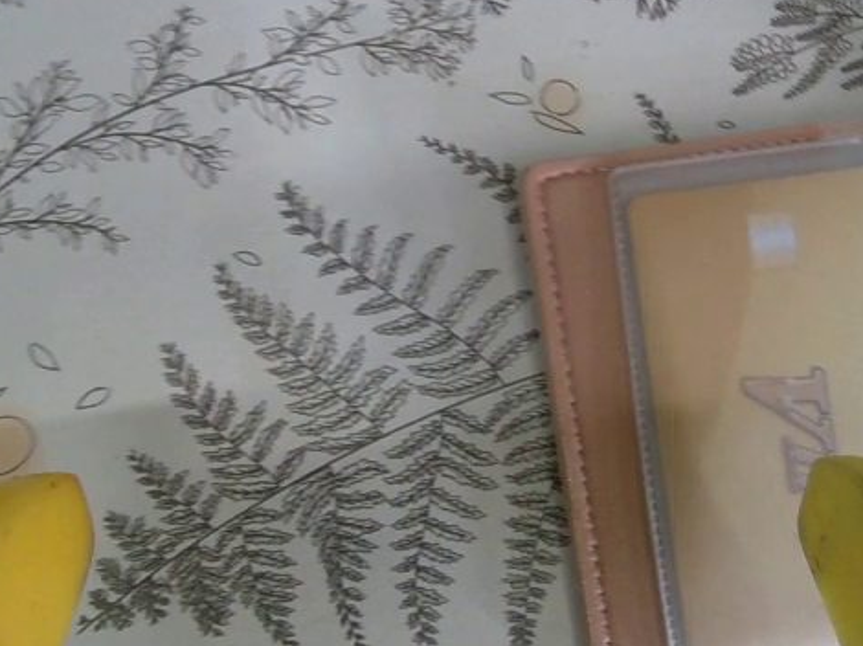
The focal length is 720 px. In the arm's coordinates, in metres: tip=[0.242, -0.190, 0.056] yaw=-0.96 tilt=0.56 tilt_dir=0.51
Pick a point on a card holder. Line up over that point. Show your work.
Card holder: at (562, 406)
Spot straight below the gripper: (430, 444)
Offset right in the image ~ 0.025 m
Offset up in the image ~ 0.007 m
Image right, in the arm's axes = (cos(yaw), sin(yaw)) = (cos(-0.96), sin(-0.96)) = (0.574, -0.819)
Image up, in the arm's axes = (-sin(yaw), cos(yaw)) = (0.819, 0.574)
Move = offset right * image right + offset up * image up = 0.025 * (0.574, -0.819) + 0.007 * (0.819, 0.574) = (0.020, -0.016) m
Target = tip + move = (0.242, -0.190) + (0.020, -0.016) = (0.262, -0.206) m
Distance to move = sqrt(0.020**2 + (-0.016)**2) = 0.026 m
Lined up before moving (within 0.02 m)? 0.026 >= 0.02, so no
